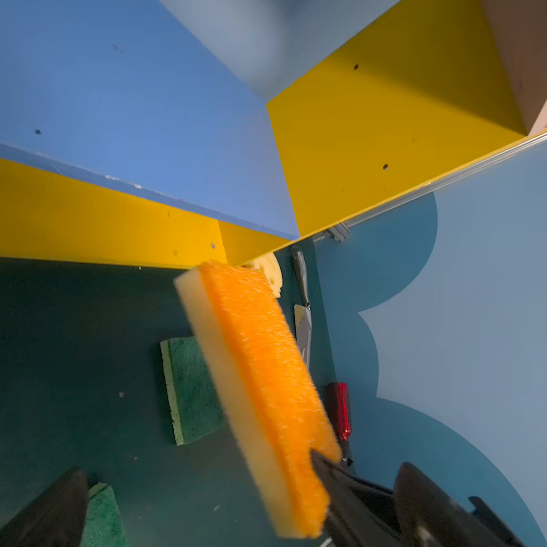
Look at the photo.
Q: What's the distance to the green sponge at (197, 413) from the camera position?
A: 369 mm
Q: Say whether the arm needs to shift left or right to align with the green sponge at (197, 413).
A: left
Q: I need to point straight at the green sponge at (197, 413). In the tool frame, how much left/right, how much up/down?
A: left 48 mm, down 186 mm
